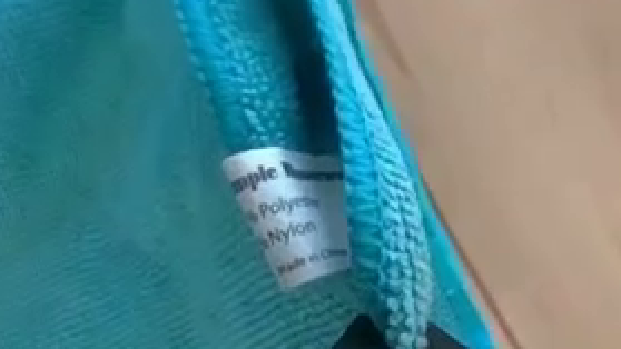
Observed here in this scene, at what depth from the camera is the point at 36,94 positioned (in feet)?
0.608

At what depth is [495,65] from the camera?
8.53 inches

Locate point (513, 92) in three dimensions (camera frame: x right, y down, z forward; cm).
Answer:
(6.1, -2.4, 21.6)

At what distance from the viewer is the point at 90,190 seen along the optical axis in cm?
18.7

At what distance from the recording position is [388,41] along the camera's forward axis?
0.214m

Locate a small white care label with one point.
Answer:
(281, 216)

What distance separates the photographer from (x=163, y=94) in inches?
7.07

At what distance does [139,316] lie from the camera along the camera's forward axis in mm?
185

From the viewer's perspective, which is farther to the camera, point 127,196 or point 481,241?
point 481,241

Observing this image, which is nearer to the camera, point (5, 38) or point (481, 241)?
point (5, 38)

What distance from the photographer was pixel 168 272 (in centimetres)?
18.3

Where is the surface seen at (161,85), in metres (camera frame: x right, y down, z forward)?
(-0.036, -0.021, 0.180)

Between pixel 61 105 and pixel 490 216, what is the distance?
0.121 meters

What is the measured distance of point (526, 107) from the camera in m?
0.216

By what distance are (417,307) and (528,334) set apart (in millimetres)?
124

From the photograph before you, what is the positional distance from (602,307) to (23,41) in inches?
6.92

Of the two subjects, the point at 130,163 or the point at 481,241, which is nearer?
the point at 130,163

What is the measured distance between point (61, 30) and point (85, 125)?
0.024 meters
